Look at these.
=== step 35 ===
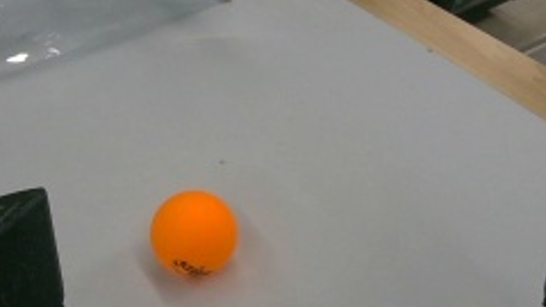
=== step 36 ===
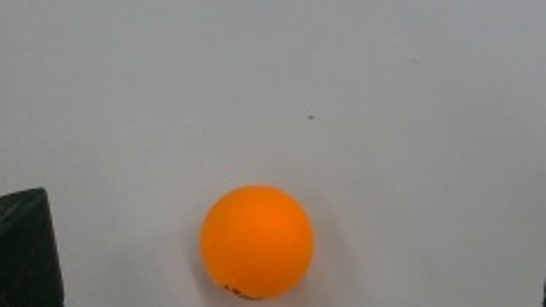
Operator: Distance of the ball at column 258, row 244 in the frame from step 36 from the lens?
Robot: 15.7 cm
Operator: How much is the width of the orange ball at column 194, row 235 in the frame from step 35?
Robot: 3.8 cm
